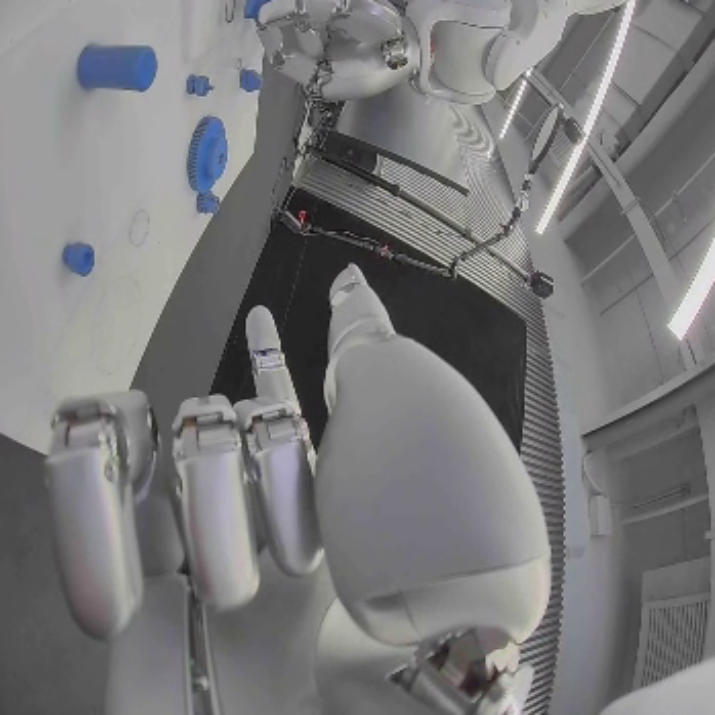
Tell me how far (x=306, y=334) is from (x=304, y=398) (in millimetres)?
182

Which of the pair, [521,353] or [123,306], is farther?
[521,353]

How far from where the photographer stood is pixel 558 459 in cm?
143.2

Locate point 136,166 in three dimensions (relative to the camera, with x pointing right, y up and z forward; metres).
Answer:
(-0.146, 0.104, 0.131)

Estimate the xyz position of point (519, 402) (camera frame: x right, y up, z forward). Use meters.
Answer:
(0.851, -0.184, 1.301)

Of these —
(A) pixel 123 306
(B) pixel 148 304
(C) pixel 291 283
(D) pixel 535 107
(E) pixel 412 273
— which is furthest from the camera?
(D) pixel 535 107

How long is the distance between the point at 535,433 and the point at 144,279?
5.923 feet

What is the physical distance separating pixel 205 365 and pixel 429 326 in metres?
0.920

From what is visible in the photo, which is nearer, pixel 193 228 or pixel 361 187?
pixel 193 228

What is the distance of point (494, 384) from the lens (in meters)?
1.246

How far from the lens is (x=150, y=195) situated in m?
0.161

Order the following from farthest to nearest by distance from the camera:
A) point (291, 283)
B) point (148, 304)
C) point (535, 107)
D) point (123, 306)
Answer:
point (535, 107) → point (291, 283) → point (148, 304) → point (123, 306)

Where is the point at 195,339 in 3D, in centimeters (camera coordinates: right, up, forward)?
(-23.8, 2.3, 36.3)

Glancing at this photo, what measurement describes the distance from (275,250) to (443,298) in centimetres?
74.6

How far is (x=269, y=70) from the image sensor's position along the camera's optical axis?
0.298 m

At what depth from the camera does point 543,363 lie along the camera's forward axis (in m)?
1.648

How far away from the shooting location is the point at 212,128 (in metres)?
0.198

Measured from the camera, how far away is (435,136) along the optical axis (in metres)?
0.711

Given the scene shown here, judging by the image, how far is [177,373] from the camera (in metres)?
0.319

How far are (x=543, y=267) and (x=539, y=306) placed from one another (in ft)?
1.949

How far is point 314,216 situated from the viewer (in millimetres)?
1020

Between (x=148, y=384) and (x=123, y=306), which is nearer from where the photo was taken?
(x=123, y=306)

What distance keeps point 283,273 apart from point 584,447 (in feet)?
7.168
